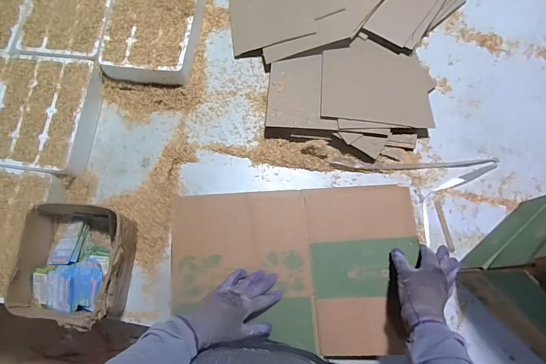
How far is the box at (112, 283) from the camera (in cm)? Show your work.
Edges: (92, 205), (63, 327)
Physical size ≈ 21.8 cm
Size in the image = √((92 - 63)² + (327 - 205)²) = 125 px
Focal length ≈ 340 px
Distance from the camera = focal length × physical size / size in the image = 340 × 21.8 / 125 = 59.3 cm
